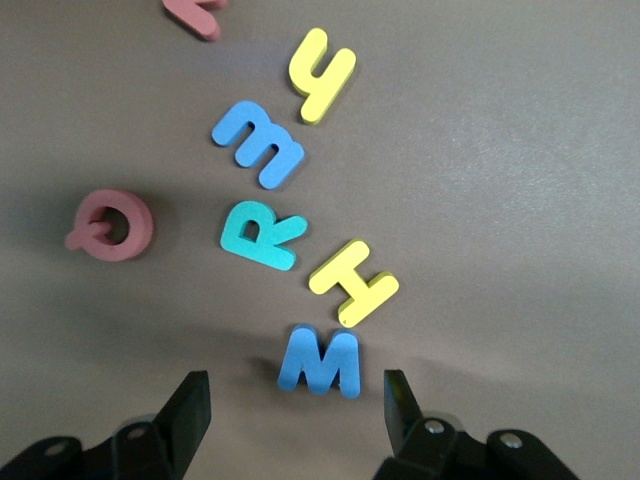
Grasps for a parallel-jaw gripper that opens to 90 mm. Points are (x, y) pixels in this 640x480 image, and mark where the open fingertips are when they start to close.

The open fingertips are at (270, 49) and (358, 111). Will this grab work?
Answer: Yes

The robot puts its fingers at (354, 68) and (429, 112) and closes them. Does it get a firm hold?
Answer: No

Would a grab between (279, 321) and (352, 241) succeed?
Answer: No

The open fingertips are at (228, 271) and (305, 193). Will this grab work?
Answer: Yes

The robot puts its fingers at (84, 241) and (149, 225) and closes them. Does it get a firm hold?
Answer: No

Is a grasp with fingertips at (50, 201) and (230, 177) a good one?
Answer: No

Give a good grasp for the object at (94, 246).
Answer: [[106, 166], [131, 281]]

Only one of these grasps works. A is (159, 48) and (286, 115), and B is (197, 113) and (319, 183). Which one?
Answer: B

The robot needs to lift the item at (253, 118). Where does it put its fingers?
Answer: [[184, 83], [340, 199]]

